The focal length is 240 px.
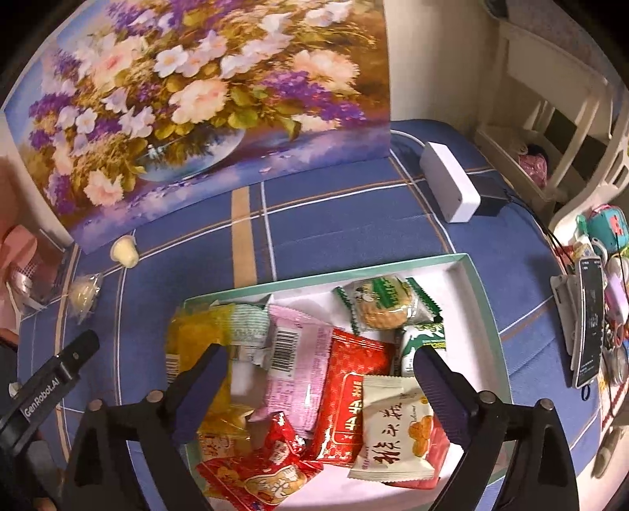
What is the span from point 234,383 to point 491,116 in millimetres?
633

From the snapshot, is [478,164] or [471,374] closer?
[471,374]

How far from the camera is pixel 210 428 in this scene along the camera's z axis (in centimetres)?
14.7

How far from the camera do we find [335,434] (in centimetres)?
15.7

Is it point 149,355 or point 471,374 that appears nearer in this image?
point 471,374

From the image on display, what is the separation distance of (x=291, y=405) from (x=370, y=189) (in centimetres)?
26.6

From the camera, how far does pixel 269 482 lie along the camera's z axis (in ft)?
0.378

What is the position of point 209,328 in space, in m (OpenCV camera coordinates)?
(-0.083, 0.039, 0.168)

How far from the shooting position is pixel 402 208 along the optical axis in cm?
27.9

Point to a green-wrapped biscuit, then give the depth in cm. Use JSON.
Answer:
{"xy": [383, 301], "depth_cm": 19.5}

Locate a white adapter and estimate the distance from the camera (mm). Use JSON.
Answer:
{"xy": [450, 187], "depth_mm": 242}

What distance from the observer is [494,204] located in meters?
0.244

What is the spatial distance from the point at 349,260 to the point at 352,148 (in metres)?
0.173

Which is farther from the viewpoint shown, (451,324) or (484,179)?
(484,179)

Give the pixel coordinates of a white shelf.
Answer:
[550, 118]

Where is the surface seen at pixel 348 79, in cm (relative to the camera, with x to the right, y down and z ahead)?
(3.6, -24.4, 22.3)

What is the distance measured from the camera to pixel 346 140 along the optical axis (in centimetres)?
29.4

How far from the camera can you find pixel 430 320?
0.193 m

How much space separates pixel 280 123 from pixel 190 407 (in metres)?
0.307

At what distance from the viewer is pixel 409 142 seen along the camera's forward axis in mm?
336

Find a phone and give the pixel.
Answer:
(590,318)
